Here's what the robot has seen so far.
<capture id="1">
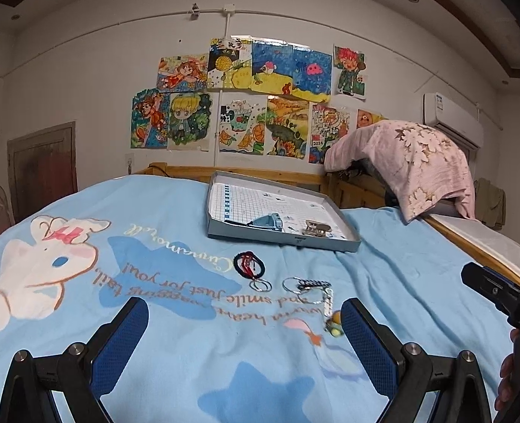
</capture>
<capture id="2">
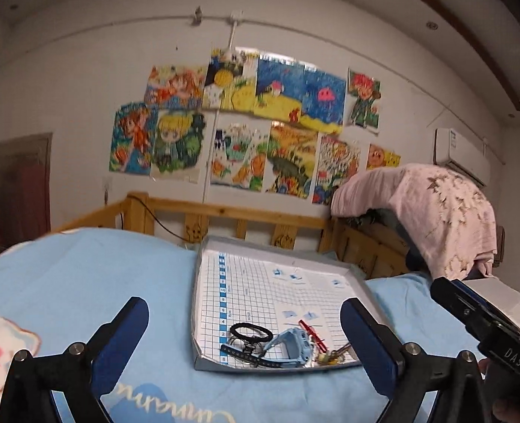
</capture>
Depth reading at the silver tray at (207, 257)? 40.3 cm
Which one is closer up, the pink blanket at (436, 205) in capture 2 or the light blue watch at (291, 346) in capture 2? The light blue watch
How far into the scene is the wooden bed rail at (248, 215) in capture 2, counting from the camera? 114.0 cm
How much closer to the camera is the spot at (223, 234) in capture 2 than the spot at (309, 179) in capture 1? 22.8 cm
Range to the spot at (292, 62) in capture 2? 106.2 cm
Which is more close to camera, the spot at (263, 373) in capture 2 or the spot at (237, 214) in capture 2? The spot at (263, 373) in capture 2
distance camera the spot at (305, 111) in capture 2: 112.5 cm
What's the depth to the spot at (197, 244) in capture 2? 112.2 cm
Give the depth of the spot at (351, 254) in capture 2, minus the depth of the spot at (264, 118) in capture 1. -20.8 cm
